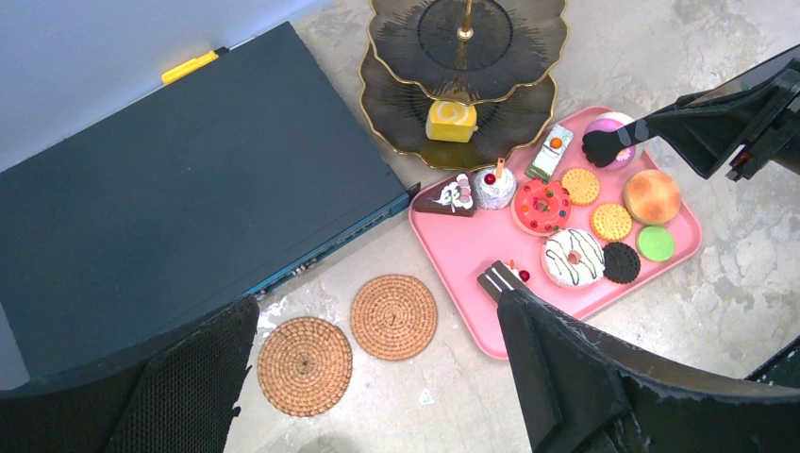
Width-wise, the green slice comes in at 44 millimetres.
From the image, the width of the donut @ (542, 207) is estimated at 65 millimetres.
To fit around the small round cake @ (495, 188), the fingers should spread 51 millimetres.
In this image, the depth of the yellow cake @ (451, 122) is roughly 482 millimetres.
